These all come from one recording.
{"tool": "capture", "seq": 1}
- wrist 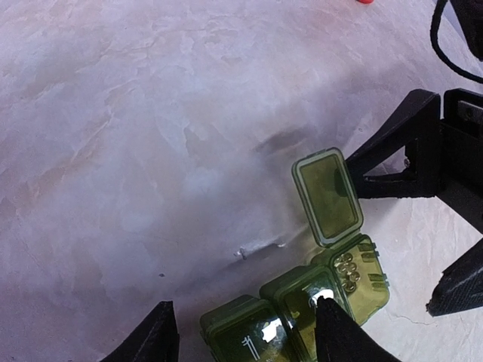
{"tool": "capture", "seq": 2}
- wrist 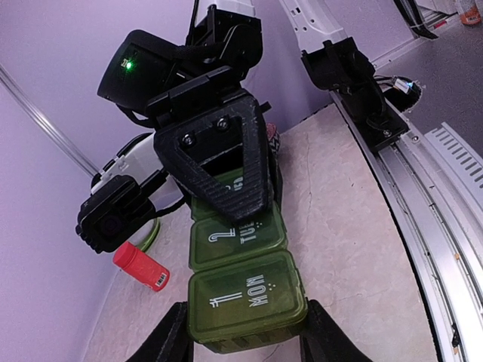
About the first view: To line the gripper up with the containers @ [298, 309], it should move 2.0 cm to the right and 0.2 cm up.
